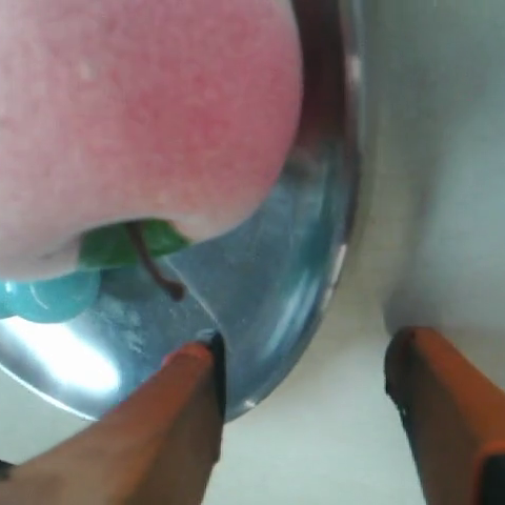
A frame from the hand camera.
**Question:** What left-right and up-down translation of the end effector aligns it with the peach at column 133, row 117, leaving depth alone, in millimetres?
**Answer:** Left by 27 millimeters / up by 61 millimeters.

